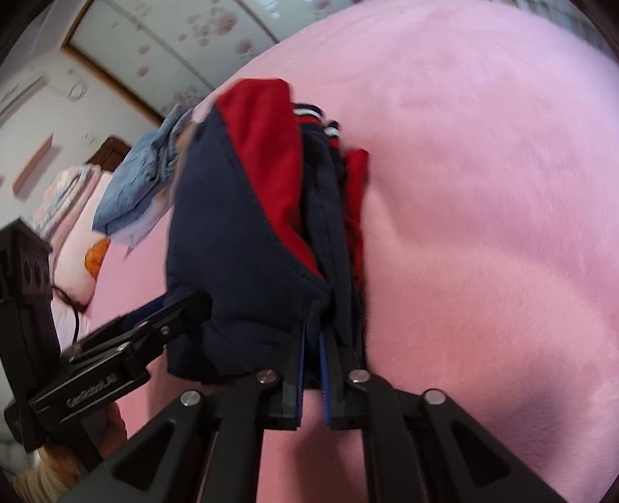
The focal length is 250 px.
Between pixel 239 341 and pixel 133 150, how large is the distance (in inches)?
25.57

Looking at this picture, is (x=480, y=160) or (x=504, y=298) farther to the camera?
(x=480, y=160)

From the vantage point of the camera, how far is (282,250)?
0.107 metres

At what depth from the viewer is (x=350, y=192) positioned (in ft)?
0.477

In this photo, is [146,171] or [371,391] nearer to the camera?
[371,391]

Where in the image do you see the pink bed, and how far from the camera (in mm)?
[491,188], 101 mm

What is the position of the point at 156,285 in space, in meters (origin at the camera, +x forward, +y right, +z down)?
(0.277, -0.200, 0.042)

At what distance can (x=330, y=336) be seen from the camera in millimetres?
97

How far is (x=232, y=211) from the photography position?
0.394 feet

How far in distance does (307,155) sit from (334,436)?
0.486 ft

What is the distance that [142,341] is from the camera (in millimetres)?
96

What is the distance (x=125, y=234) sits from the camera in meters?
0.447

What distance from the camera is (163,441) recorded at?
0.143 feet

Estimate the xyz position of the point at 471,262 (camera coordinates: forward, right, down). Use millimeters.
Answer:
(94, 73, 4)

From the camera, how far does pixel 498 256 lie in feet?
0.287

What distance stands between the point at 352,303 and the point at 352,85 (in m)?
0.247

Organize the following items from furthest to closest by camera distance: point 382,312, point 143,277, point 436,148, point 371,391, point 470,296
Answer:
point 143,277 → point 436,148 → point 382,312 → point 470,296 → point 371,391

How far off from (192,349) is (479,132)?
0.754ft
